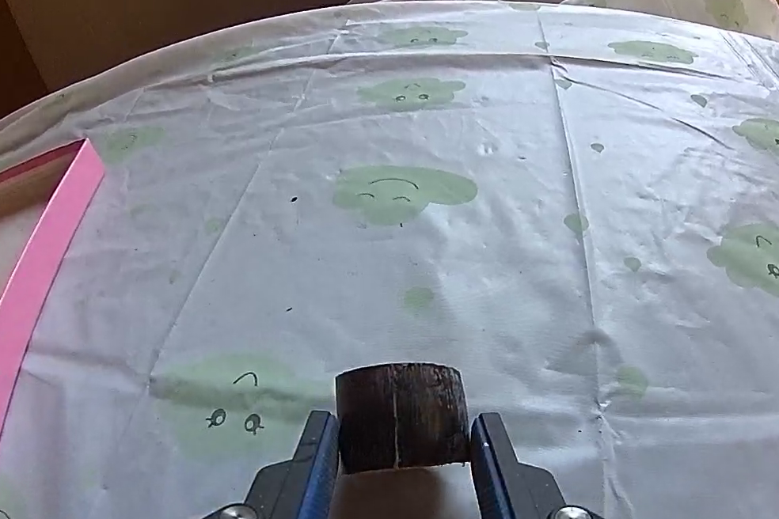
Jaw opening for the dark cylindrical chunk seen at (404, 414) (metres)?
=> Roughly 0.032 metres.
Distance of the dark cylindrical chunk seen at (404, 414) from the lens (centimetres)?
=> Around 11.7 centimetres.
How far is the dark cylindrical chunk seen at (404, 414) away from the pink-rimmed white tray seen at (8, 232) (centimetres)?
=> ~33.0 centimetres
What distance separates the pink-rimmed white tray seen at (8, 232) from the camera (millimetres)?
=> Roughly 265 millimetres from the viewpoint.
